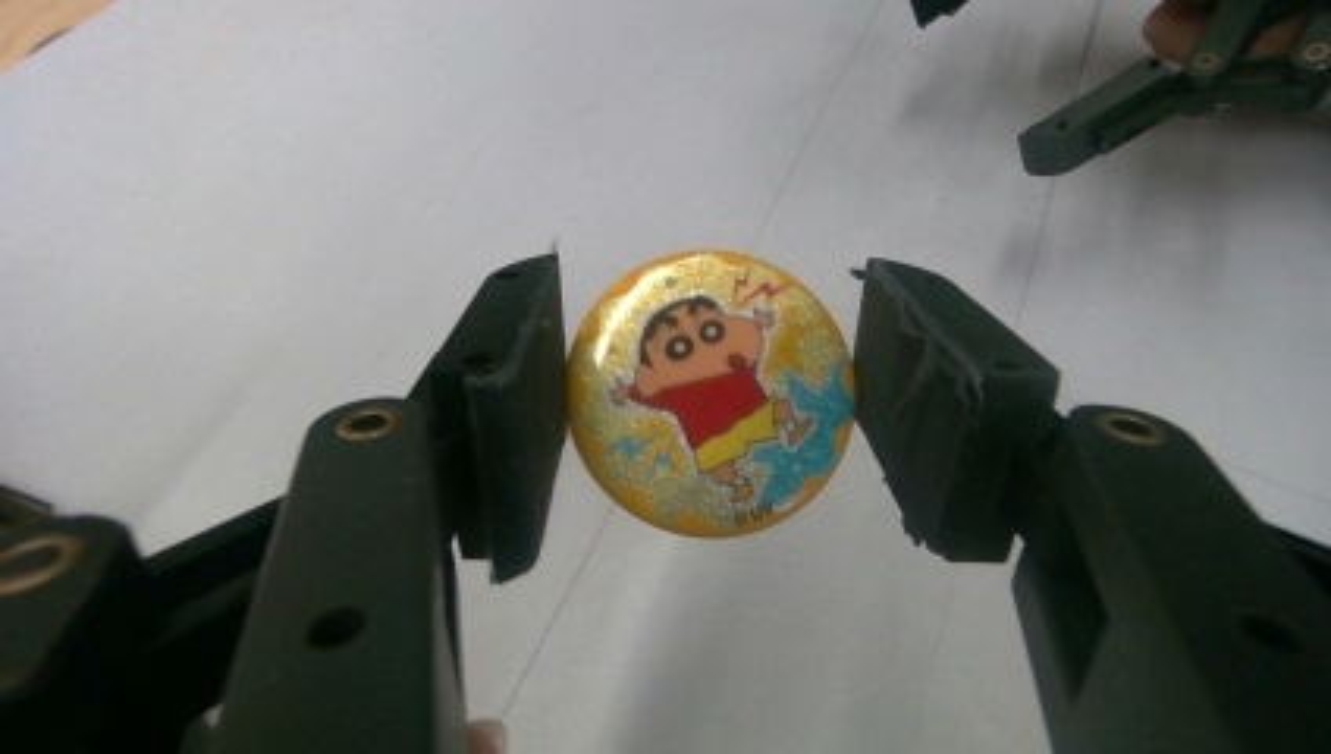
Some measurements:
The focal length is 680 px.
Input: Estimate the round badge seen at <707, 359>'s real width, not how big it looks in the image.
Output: 3.9 cm.
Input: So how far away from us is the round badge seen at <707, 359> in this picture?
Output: 9.4 cm.
